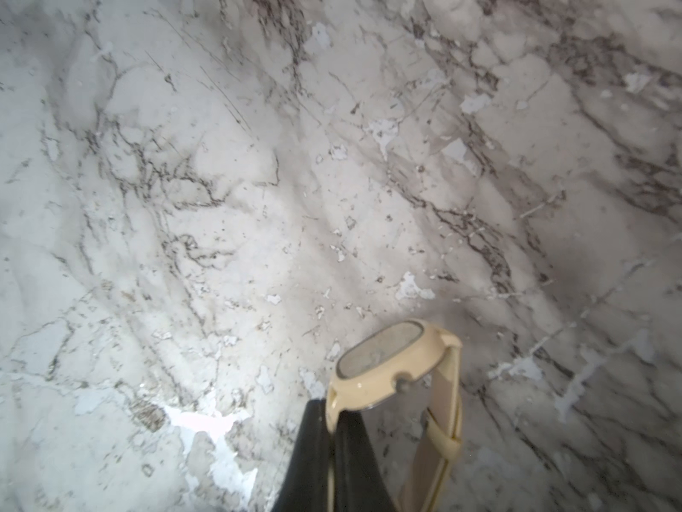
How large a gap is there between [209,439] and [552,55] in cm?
21.3

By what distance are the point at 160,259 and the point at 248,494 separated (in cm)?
9.8

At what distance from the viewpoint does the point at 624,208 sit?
120 mm

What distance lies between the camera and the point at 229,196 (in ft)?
0.43

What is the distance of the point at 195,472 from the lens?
0.361ft

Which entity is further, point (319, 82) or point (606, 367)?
point (319, 82)

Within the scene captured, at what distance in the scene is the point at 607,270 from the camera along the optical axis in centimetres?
11.6

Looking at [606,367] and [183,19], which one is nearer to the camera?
[606,367]

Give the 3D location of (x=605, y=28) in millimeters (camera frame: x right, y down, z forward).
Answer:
(117, -95, 135)

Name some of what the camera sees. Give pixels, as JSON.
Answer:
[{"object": "watch", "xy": [380, 359]}]

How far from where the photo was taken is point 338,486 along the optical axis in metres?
0.06

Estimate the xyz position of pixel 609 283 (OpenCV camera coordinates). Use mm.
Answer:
(101, 10, 115)

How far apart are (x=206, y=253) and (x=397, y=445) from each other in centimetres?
10.7

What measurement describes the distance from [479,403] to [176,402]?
0.393 feet

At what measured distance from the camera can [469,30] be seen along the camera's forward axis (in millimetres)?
139

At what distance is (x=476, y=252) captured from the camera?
0.12 m

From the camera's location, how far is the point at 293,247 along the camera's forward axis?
0.408 feet

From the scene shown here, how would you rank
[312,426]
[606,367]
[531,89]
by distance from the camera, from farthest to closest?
1. [531,89]
2. [606,367]
3. [312,426]
